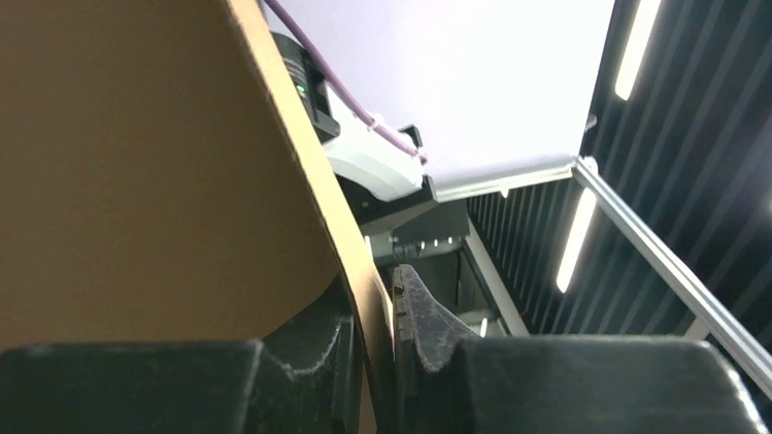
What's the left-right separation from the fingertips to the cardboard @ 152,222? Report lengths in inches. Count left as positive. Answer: 2.9
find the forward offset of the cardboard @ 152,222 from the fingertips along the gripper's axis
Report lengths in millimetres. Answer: 8
